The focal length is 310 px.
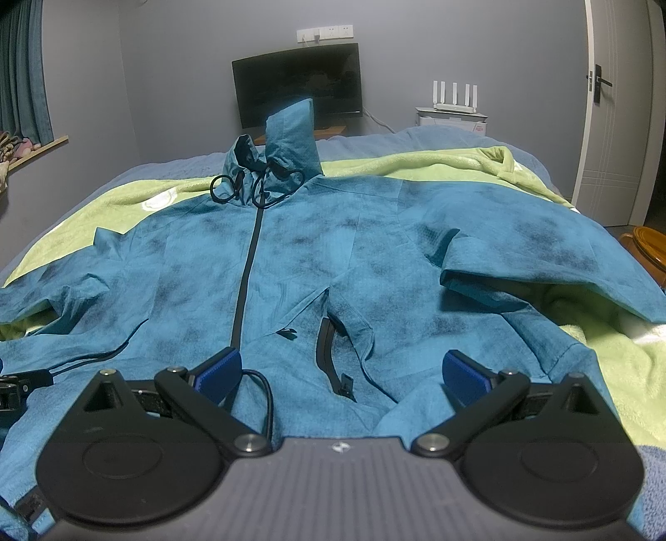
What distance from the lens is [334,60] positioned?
1.481 m

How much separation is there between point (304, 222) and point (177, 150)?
6.896ft

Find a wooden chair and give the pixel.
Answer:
[645, 254]

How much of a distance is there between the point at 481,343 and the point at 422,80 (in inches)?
72.30

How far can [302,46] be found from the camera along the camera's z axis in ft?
5.059

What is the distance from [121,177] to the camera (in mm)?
1037

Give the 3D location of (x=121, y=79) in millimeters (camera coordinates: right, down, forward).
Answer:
(-1727, -1577, 1579)

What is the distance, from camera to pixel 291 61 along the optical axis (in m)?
1.498

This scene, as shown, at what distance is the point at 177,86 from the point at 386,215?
2.187 metres

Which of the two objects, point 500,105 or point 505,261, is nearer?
point 505,261

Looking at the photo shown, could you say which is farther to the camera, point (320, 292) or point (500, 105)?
point (500, 105)

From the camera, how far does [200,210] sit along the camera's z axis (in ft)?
1.953

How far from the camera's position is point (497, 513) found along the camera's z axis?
35 mm

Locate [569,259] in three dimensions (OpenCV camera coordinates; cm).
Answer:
(30.7, -2.8, 33.3)

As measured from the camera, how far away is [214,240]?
537mm

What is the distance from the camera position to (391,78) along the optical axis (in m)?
1.582

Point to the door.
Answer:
(616,104)

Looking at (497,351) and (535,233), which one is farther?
(535,233)

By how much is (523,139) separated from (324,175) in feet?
5.639
